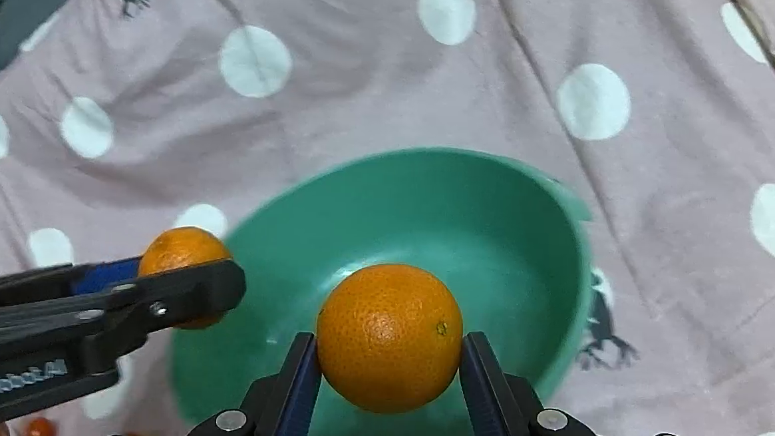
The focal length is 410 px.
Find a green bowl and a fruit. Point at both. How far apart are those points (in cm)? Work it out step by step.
Green bowl: pixel (487, 223), depth ≈ 24.8 cm
Fruit: pixel (388, 328), depth ≈ 10.2 cm
Gap across the image ≈ 6.8 cm
Depth gap = 24.8 − 10.2 = 14.6 cm
Distance = √(gap across the image² + depth gap²) = √(6.8² + 14.6²) = 16.1 cm
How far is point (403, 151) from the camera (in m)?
0.254
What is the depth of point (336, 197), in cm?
26.9
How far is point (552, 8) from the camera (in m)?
0.314
